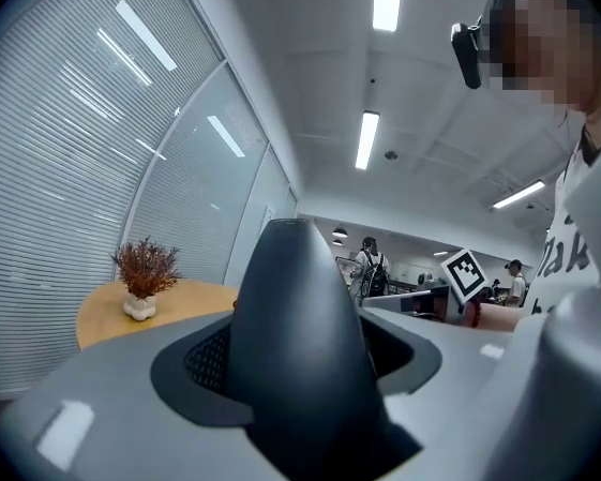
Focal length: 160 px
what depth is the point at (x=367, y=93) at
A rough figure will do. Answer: The depth is 185 centimetres.
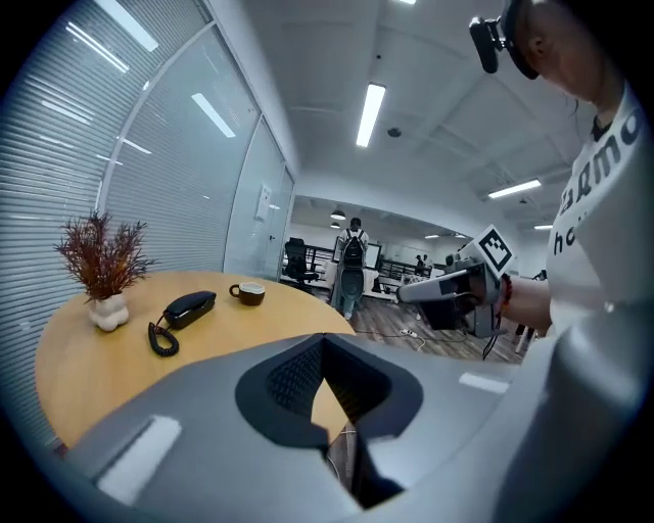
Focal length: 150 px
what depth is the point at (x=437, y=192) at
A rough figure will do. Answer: The depth is 324 centimetres.
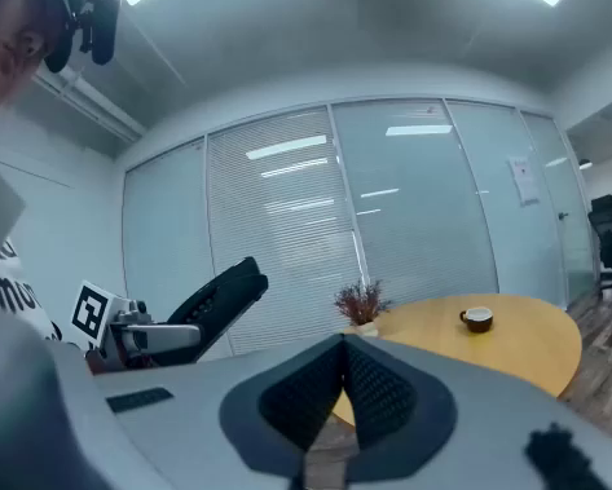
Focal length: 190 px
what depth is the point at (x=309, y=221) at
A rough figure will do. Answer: The depth is 133 centimetres.
